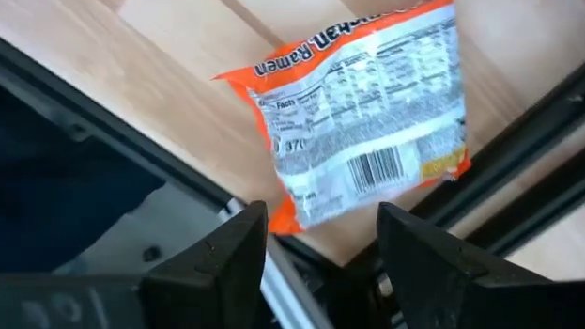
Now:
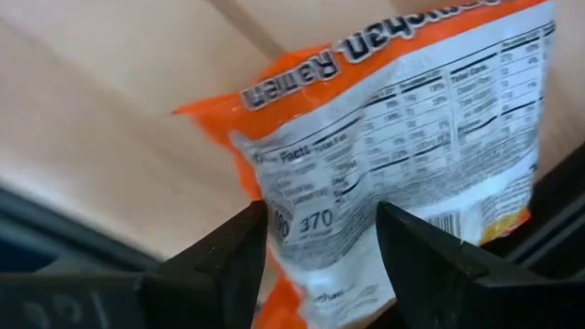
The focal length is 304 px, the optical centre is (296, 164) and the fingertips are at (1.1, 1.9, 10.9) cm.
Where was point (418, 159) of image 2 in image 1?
[362, 107]
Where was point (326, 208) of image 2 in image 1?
[302, 137]
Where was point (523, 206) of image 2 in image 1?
[456, 151]
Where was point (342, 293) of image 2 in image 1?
[314, 195]
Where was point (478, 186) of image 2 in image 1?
[409, 129]
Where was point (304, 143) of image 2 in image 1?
[292, 98]
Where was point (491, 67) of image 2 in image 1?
[406, 49]
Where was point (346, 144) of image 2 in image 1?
[317, 99]
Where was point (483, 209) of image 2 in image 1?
[419, 147]
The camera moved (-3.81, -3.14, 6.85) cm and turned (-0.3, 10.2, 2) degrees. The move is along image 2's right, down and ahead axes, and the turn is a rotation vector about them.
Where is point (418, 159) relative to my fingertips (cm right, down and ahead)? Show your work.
Same point in image 1: (362, 107)
Lens distortion: small
With the camera's turn undone = (362, 107) rotated by (0.3, -10.2, -2) degrees = (305, 105)
Parallax in x = 305 - 418 = -113 px
Pixels from centre = 305 - 296 = 9 px
Depth = (focal length * move right - pixels from centre * move ahead) / parallax = (304 * (-3.81) - 9 * 6.85) / (-113) = (-1158.24 - 61.65) / (-113) = -1219.89 / (-113) = 10.8 cm
Right of the camera = (x - centre x) * depth / focal length = (418 - 296) * 10.8 / 304 = 4.3 cm
Down from the camera = (y - centre y) * depth / focal length = (159 - 164) * 10.8 / 304 = -0.2 cm
Offset = (right, down, depth) - fingertips = (4.3, -0.2, 10.8) - (1.1, 1.9, 10.9) = (3.2, -2.1, -0.1) cm
Between the fingers? no
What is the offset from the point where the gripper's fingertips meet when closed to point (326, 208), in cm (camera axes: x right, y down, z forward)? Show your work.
Same point in image 1: (302, 137)
Lens distortion: small
With the camera's turn undone = (302, 137) rotated by (0.3, -10.2, -2) degrees = (246, 136)
Parallax in x = 246 - 326 = -80 px
Pixels from centre = 246 - 296 = -50 px
Depth = (focal length * move right - pixels from centre * move ahead) / parallax = (304 * (-3.81) - (-50) * 6.85) / (-80) = (-1158.24 - (-342.5)) / (-80) = -815.74 / (-80) = 10.2 cm
Right of the camera = (x - centre x) * depth / focal length = (326 - 296) * 10.2 / 304 = 1.0 cm
Down from the camera = (y - centre y) * depth / focal length = (208 - 164) * 10.2 / 304 = 1.5 cm
Offset = (right, down, depth) - fingertips = (1.0, 1.5, 10.2) - (1.1, 1.9, 10.9) = (-0.1, -0.4, -0.7) cm
Between the fingers? yes
